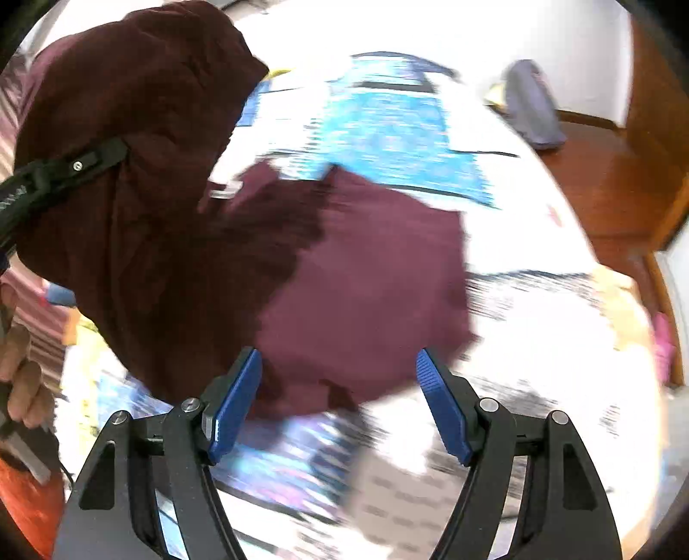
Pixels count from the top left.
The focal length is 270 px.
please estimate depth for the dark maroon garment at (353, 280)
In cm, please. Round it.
Around 22 cm
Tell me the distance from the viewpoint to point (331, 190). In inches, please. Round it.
Around 11 in
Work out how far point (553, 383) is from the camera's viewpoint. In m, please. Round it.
Around 0.14 m
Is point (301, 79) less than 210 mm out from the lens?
No
